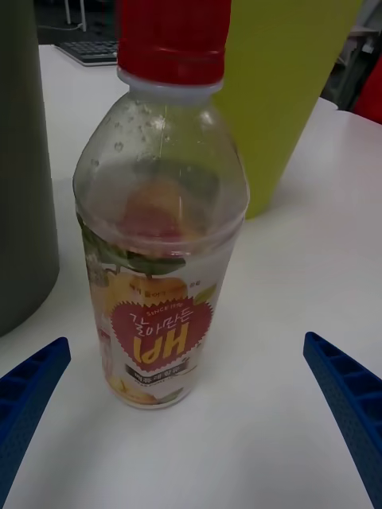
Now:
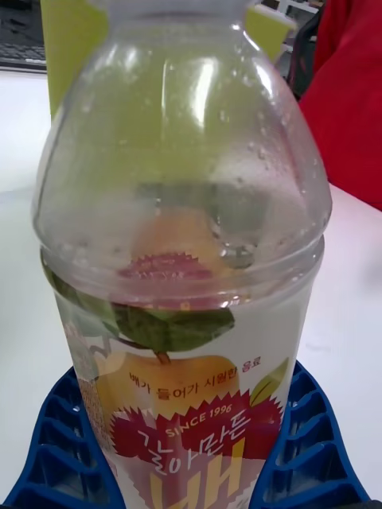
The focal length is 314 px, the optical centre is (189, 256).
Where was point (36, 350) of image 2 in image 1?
hidden
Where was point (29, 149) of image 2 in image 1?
hidden
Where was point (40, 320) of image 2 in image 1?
hidden
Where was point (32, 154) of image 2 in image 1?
hidden
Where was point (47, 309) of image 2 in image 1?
hidden
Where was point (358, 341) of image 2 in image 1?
out of view
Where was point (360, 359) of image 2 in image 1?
out of view
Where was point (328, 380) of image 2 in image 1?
out of view
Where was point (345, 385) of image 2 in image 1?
out of view
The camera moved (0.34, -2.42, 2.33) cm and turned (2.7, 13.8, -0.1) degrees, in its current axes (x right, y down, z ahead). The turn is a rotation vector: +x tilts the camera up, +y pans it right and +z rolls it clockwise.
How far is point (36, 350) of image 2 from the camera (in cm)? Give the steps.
Same point in image 1: hidden, so can't triangulate
Depth ≈ 22.2 cm
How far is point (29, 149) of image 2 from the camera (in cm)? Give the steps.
Same point in image 1: hidden, so can't triangulate
Depth ≈ 42.7 cm
